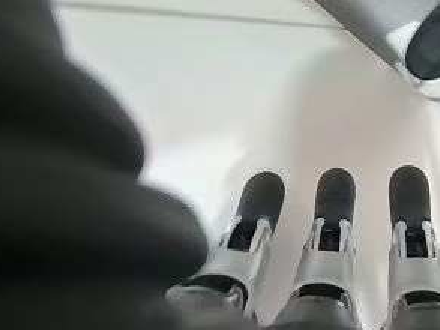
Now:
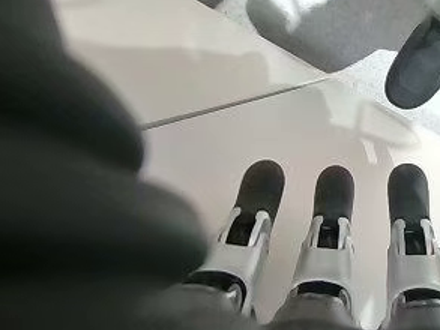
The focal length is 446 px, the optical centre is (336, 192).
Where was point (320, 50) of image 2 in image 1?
[345, 1]
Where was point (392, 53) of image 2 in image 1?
[419, 17]
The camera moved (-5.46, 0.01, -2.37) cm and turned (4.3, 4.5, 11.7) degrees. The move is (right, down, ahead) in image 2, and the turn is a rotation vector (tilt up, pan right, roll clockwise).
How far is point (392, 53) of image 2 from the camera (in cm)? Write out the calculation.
Same point in image 1: (419, 17)
Lens distortion: small
With the camera's turn undone = (419, 17) rotated by (-4.3, -4.5, -11.7) degrees = (349, 47)
Disparity in x = 349 - 392 = -43 px
Pixels from centre = 349 - 336 = 13 px
Depth = (focal length × move right - pixels from centre × move ahead) / disparity = (446 × (-5.46) - 13 × (-2.37)) / (-43) = (-2435.16 - (-30.81)) / (-43) = -2404.35 / (-43) = 55.9 cm
